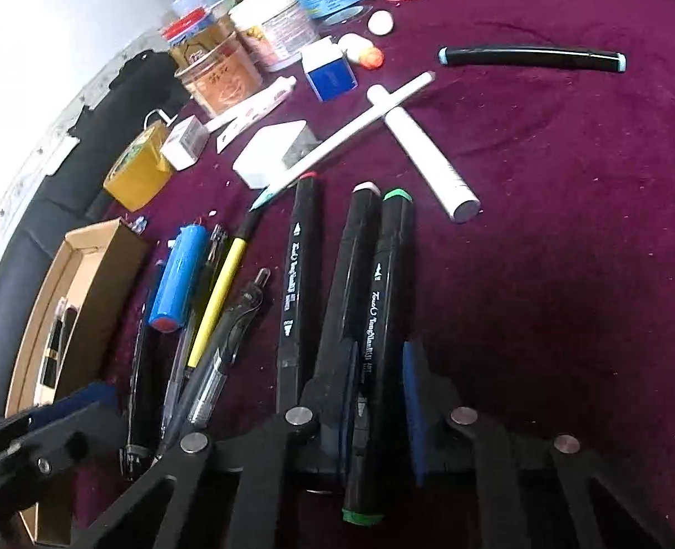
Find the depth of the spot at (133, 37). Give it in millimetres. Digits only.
1128
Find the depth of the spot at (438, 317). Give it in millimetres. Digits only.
136
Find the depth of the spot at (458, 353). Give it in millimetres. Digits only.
124
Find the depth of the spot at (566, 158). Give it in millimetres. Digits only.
141
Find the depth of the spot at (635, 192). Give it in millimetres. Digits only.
113
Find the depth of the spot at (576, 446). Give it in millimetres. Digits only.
57
